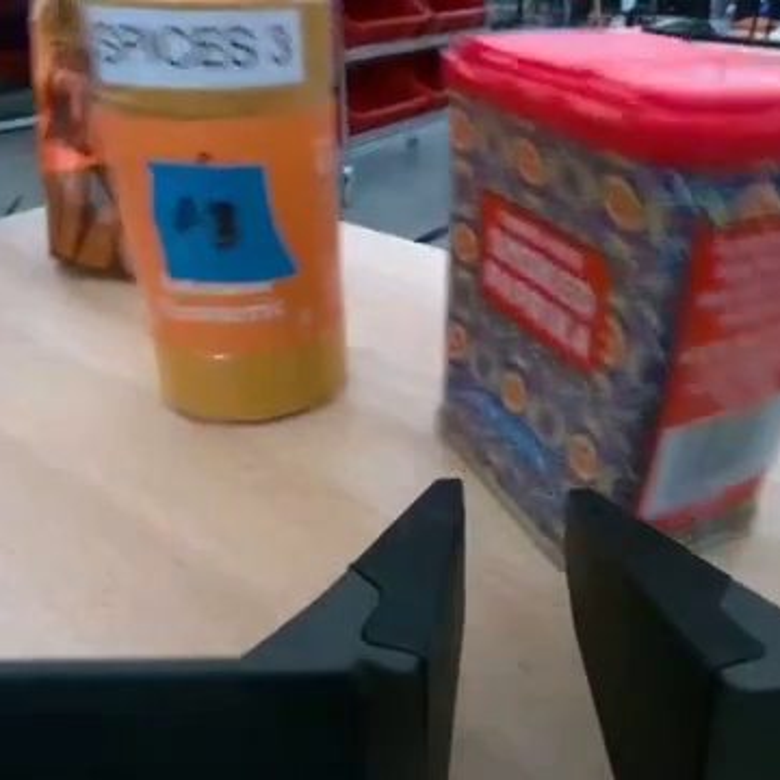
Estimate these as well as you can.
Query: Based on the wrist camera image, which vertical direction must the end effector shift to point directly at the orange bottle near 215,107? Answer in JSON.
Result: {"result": "up"}
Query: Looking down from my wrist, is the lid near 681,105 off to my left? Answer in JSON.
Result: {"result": false}
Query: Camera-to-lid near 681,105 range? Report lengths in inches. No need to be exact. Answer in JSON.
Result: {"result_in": 3}
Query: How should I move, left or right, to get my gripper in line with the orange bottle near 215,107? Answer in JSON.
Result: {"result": "left"}
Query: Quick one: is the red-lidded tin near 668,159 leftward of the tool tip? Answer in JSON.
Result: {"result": false}
